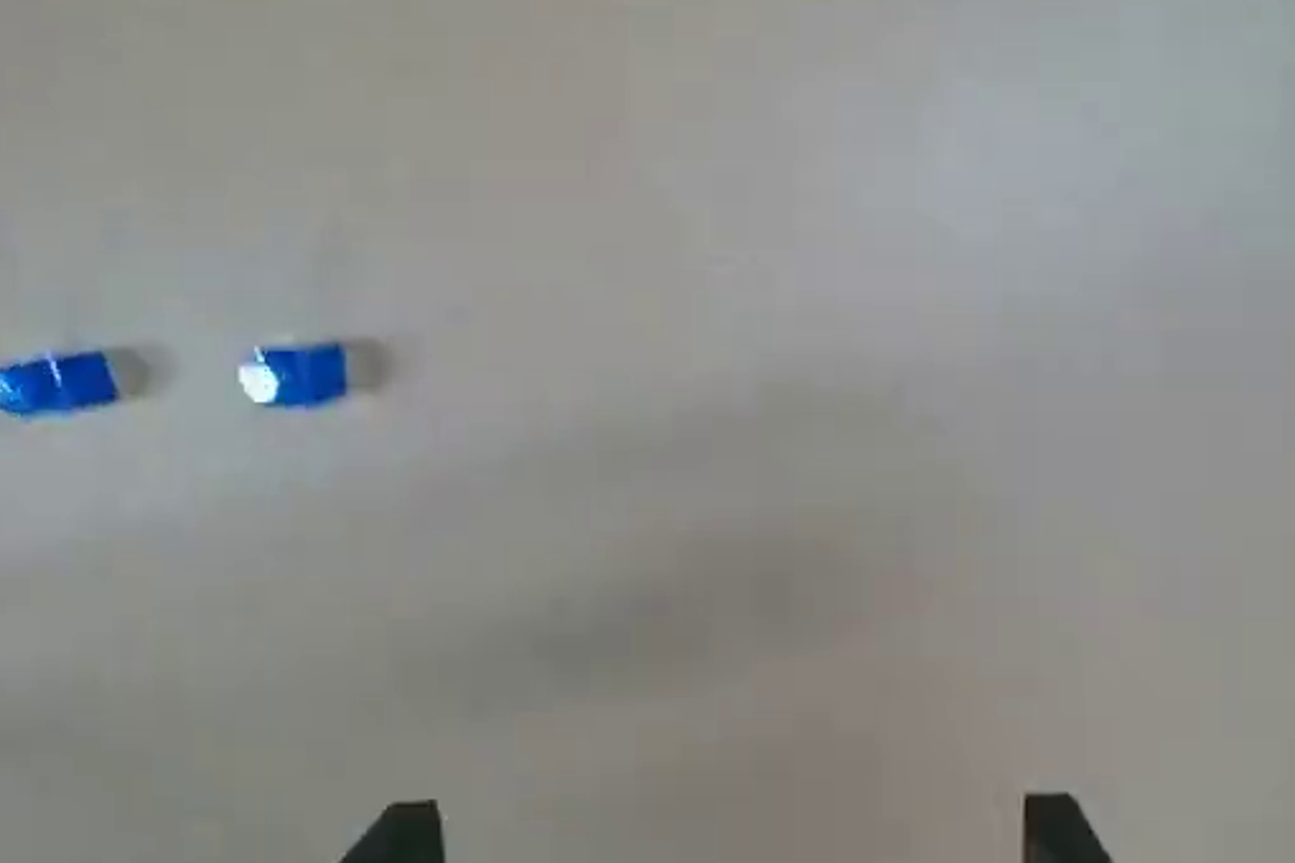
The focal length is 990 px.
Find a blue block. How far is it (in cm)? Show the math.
Position in the image: (304, 375)
Opposite edges: (240, 380), (346, 372)
Size in the image = √((346 - 240)² + (380 - 372)²) = 106 px
Physical size ≈ 5.8 cm
Distance = focal length × physical size / size in the image = 990 × 5.8 / 106 = 54.2 cm
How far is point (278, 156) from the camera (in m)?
0.556
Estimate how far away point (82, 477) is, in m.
0.598
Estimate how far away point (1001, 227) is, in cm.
53.4
